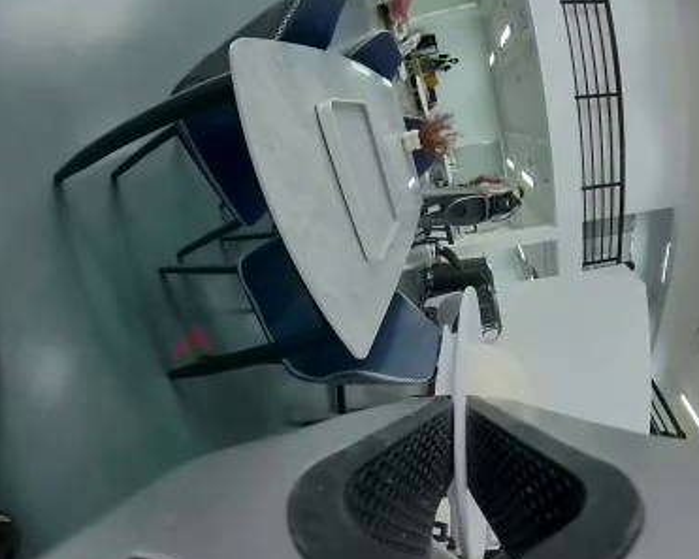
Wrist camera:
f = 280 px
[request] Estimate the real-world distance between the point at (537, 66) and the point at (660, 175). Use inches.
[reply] 109.5 inches.
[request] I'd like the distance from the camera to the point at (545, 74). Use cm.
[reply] 277.1 centimeters.
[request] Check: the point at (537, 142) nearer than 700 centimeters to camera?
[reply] Yep.
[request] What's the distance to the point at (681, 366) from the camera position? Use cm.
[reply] 358.8 centimeters.
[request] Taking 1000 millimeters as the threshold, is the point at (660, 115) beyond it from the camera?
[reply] Yep.
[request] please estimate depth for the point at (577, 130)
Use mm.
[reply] 2930 millimeters.
